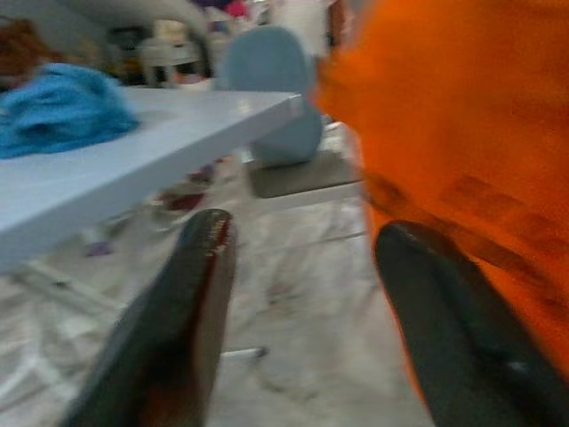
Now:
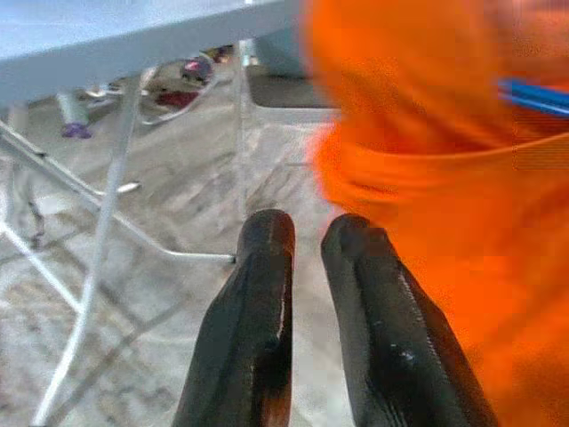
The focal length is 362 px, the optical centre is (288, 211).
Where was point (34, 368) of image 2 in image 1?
out of view
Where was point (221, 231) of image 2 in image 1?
[243, 325]
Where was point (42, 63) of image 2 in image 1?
[53, 216]
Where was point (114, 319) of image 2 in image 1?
out of view
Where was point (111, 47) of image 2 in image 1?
[111, 189]
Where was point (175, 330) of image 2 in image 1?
out of view
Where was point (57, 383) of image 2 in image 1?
out of view
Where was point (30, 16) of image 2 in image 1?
[46, 176]
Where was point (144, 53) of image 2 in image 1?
[140, 187]
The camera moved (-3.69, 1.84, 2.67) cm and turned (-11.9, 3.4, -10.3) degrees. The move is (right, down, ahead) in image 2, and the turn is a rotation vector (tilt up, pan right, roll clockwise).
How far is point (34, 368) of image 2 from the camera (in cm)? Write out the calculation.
Same point in image 1: out of view, so can't triangulate
Depth ~ 79.3 cm
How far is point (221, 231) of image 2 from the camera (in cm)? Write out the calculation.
Same point in image 1: (243, 325)
Lens distortion: small
With the camera's turn undone = (243, 325) rotated by (11.9, -3.4, 10.3) degrees = (211, 236)
Parallax in x = 211 - 221 = -10 px
Pixels from centre = 211 - 288 = -77 px
Depth = (focal length * move right - pixels from centre * move ahead) / parallax = (362 * (-3.69) - (-77) * 2.67) / (-10) = (-1335.78 - (-205.59)) / (-10) = -1130.19 / (-10) = 113.0 cm
